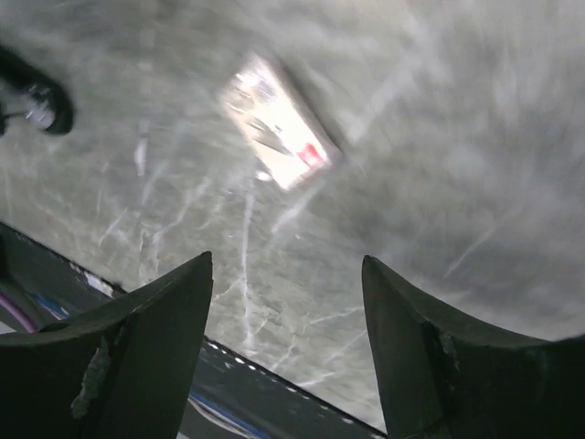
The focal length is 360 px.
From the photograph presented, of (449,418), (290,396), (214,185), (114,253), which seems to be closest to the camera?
(449,418)

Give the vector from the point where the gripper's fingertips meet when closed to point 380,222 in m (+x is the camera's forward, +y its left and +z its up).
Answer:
(0.029, -0.046, 0.016)

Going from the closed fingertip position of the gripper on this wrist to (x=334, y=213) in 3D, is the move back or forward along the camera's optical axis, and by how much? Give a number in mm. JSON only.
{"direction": "forward", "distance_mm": 38}

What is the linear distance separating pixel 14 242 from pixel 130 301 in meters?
0.31

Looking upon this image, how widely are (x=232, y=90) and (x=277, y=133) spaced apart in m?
0.03

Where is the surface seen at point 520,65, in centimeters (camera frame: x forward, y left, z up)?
(13.5, -8.4, 5.8)

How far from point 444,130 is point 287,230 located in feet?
0.31

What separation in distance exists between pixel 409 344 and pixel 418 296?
17 millimetres

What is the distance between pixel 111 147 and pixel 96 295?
0.445ft

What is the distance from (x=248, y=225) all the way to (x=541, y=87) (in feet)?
0.50

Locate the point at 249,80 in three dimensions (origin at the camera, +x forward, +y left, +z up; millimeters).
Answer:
(161, 22, 62)

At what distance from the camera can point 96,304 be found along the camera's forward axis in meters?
0.30

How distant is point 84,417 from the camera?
0.215 ft

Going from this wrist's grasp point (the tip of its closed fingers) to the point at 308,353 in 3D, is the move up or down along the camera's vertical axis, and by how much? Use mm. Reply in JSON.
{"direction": "down", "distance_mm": 68}

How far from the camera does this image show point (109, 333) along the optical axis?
0.231ft

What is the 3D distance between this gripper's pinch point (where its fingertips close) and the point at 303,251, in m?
0.05

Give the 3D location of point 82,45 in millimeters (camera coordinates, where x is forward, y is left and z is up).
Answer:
(214, 130, 104)

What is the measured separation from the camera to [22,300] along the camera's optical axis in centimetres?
34.2

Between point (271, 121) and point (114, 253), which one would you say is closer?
point (271, 121)

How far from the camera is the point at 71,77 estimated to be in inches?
8.92

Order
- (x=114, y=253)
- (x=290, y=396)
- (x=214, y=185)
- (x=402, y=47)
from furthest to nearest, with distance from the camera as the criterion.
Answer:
(x=114, y=253)
(x=290, y=396)
(x=214, y=185)
(x=402, y=47)

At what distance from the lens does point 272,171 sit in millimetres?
174

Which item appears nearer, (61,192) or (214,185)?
(214,185)

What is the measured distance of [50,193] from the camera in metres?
0.28

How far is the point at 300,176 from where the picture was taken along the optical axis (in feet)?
0.56

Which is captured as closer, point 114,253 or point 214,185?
point 214,185

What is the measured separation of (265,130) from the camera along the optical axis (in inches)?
6.59
